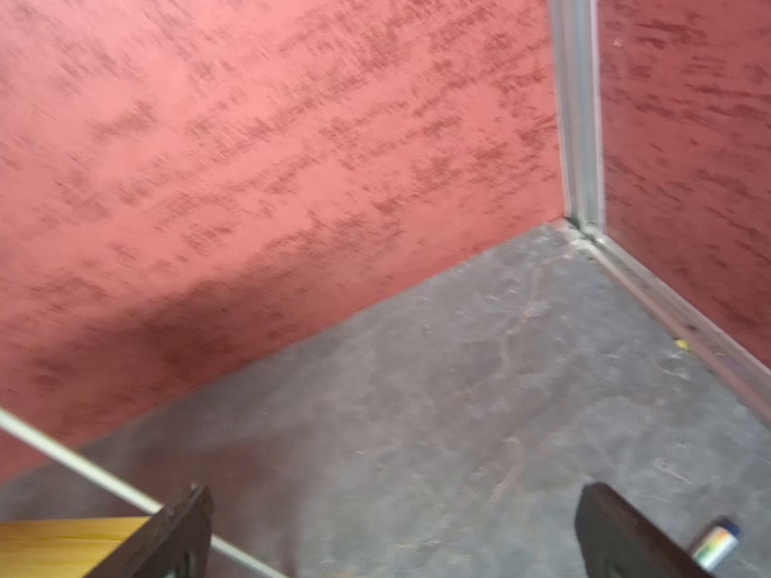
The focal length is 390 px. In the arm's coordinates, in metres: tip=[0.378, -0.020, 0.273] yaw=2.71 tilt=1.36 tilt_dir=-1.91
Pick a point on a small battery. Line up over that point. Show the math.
Small battery: at (716, 544)
Spot straight below the gripper: below the picture
Offset right in the picture: about 0.127 m
Offset up in the picture: about 0.057 m
Picture right, in the arm's axes = (cos(yaw), sin(yaw)) = (cos(2.71), sin(2.71)) = (-0.908, 0.418)
Picture up, in the arm's axes = (-sin(yaw), cos(yaw)) = (-0.418, -0.908)
Move = offset right * picture right + offset up * picture up = 0.127 * (-0.908, 0.418) + 0.057 * (-0.418, -0.908) = (-0.139, 0.001) m
Goal = tip + move = (0.378, -0.020) + (-0.139, 0.001) = (0.239, -0.019) m
Distance to move = sqrt((-0.139)^2 + 0.001^2) = 0.139 m
Lined up before moving (within 0.02 m)? 0.139 >= 0.02, so no
